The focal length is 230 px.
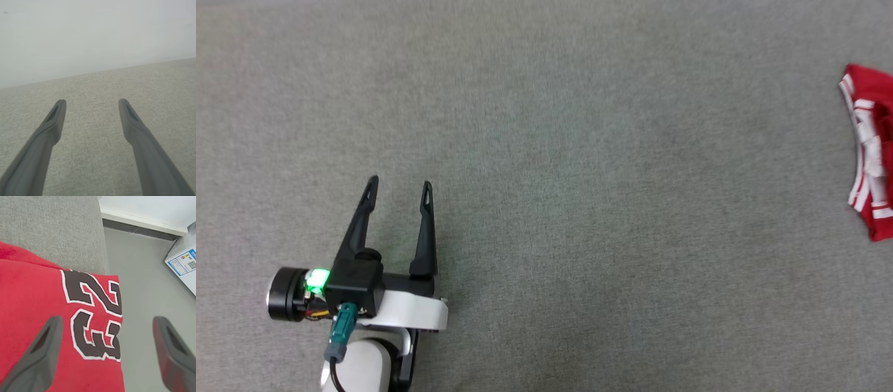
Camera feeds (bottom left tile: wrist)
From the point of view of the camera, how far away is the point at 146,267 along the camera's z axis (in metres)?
0.773

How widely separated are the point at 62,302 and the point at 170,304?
66.4 centimetres

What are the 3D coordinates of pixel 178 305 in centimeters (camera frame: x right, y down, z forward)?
(29.0, 4.1, 81.6)

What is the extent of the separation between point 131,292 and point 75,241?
1.543 ft

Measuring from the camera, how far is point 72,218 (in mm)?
267

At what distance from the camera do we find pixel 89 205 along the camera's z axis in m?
0.292

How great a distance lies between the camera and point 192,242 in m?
0.704

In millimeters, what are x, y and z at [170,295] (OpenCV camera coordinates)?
(256, 2, 810)

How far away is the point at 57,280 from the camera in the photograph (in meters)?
0.202

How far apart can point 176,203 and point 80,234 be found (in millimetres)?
486

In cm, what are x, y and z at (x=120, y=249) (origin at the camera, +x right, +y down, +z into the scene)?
(7.3, -14.5, 74.3)

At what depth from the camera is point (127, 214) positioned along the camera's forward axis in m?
0.666

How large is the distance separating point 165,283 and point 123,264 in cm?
19.4

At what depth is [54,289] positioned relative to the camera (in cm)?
19.9

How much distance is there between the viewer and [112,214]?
25.83 inches

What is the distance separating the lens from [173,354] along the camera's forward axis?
0.261ft
